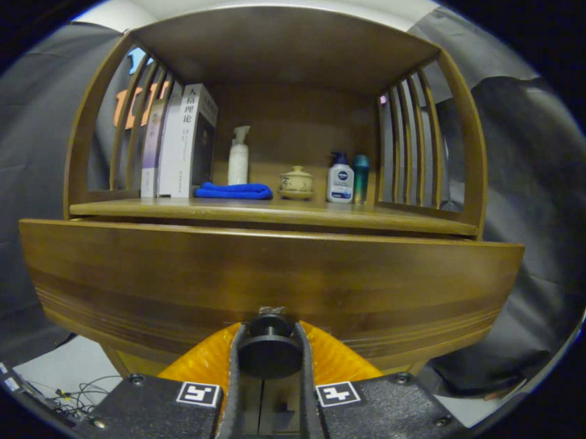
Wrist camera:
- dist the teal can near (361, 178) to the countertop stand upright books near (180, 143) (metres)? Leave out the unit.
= 0.427
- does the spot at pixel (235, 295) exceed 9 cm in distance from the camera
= Yes.
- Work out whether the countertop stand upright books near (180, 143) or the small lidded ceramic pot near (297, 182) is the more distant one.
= small lidded ceramic pot
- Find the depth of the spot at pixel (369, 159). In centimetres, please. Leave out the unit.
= 58.0
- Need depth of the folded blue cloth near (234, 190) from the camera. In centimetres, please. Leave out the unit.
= 41.5
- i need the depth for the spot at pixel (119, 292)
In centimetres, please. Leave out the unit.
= 12.6
